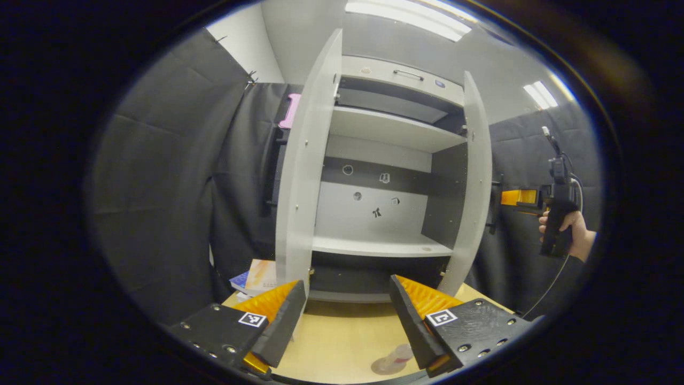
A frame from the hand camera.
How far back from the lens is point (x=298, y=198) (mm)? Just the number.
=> 240
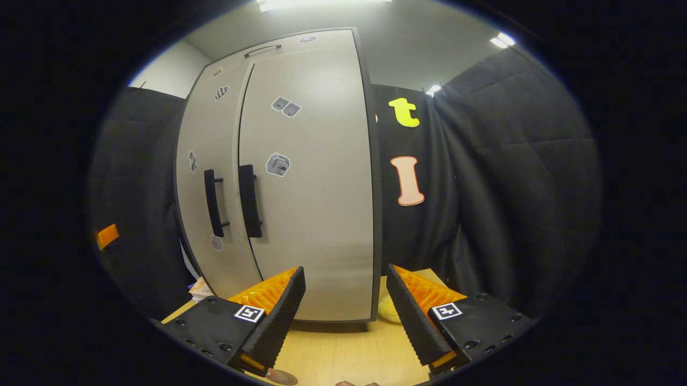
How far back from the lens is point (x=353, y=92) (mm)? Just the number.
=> 275
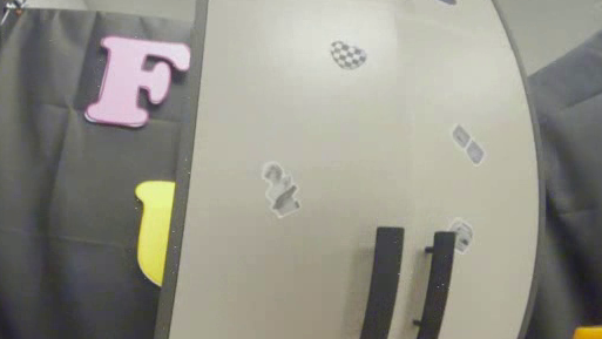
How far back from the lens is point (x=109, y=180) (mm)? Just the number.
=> 859
